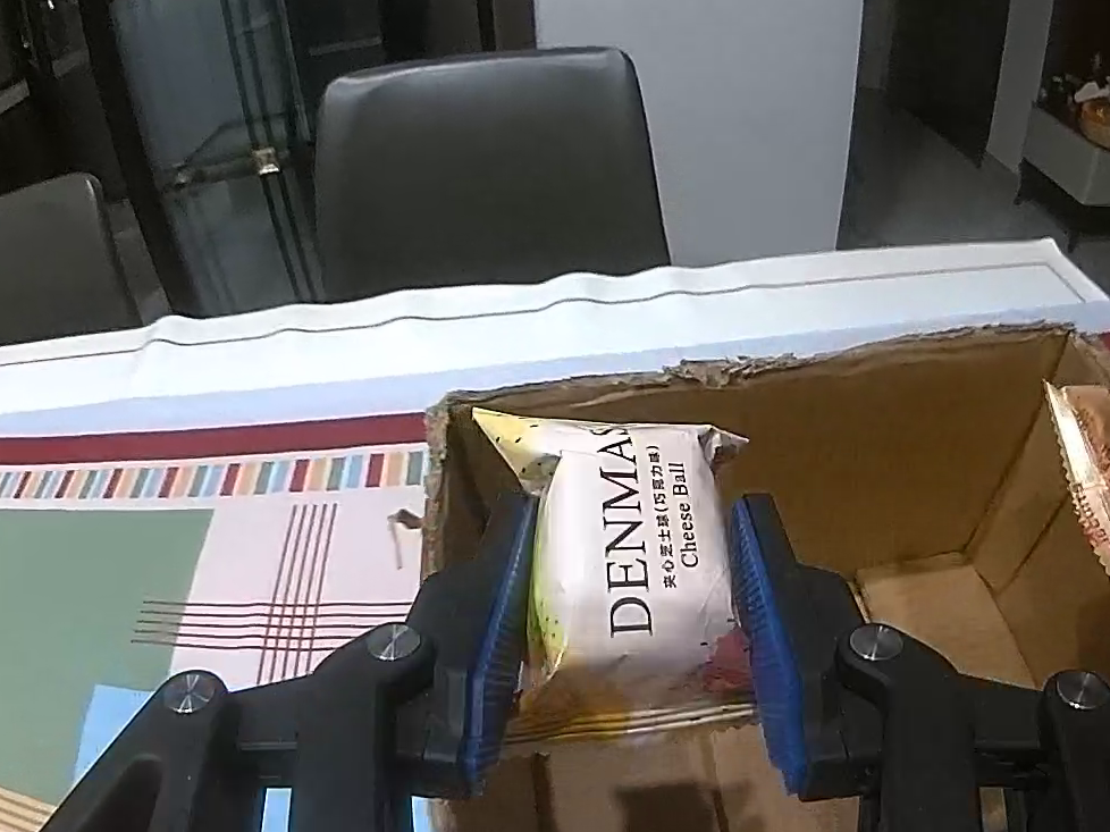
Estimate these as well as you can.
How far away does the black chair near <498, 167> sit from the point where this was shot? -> 73.2 centimetres
